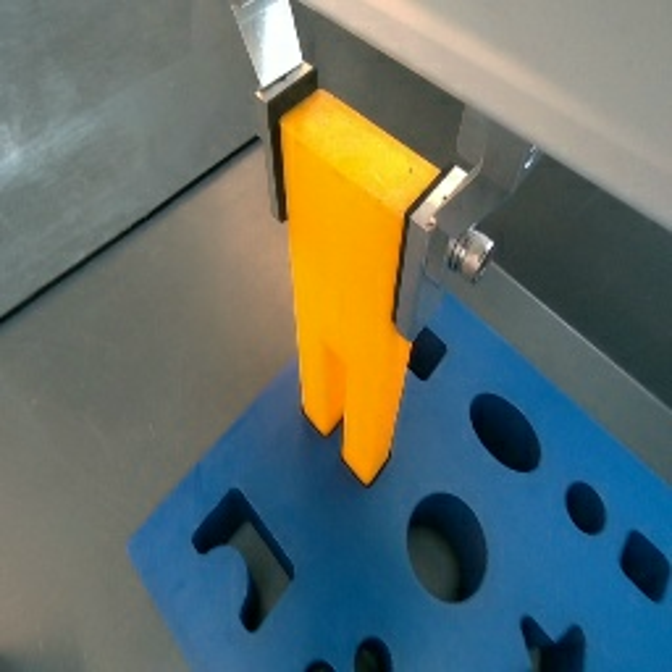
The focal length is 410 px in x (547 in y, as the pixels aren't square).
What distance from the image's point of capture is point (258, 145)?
42.7cm

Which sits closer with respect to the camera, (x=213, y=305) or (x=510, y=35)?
(x=510, y=35)

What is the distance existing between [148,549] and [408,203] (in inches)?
7.21

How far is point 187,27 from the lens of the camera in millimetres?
397

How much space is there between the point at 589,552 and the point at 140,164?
40.4cm

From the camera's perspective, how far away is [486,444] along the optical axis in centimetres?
28.4

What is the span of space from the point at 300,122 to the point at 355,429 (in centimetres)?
11.1

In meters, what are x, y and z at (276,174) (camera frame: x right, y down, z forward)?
(-0.018, -0.042, 0.141)

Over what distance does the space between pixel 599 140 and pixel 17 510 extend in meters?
0.329

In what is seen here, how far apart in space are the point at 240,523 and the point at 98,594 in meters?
0.088

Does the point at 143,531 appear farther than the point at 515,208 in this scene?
No

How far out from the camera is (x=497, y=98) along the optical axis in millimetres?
74

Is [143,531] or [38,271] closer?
[143,531]

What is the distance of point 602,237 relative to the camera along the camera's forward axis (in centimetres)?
30.4

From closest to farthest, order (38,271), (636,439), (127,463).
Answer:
(127,463)
(636,439)
(38,271)

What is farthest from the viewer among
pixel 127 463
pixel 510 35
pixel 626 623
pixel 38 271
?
pixel 38 271

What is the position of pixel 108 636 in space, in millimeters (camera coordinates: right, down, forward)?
(-126, 129, 232)

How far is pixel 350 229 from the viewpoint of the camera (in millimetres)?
128

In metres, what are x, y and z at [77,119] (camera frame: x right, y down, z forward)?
(-0.216, -0.140, 0.349)

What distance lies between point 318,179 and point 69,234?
12.10 inches

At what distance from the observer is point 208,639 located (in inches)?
7.49

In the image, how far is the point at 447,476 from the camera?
0.752 feet

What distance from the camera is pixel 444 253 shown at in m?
0.109
